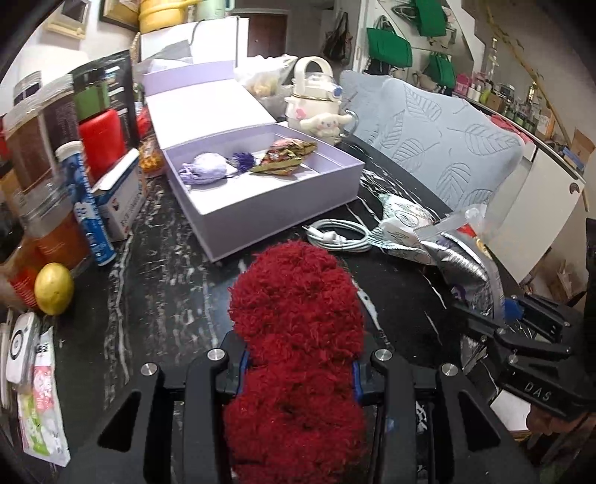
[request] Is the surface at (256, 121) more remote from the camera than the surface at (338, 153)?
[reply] Yes
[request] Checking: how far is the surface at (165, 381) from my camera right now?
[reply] 65 millimetres
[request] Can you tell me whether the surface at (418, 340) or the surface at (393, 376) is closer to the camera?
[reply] The surface at (393, 376)
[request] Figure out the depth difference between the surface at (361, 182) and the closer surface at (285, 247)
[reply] 261 millimetres
